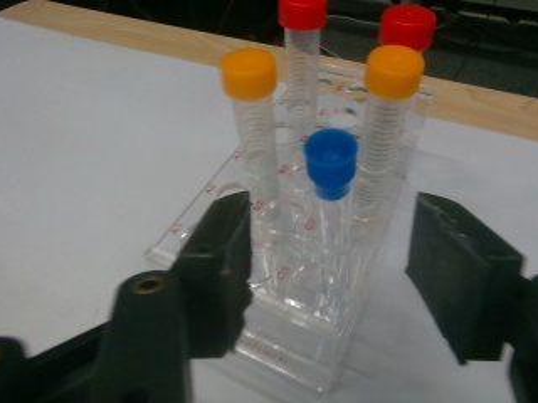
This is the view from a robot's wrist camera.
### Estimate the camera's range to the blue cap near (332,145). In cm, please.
11.2

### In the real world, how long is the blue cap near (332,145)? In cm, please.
2.2

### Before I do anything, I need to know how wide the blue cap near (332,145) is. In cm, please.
1.5

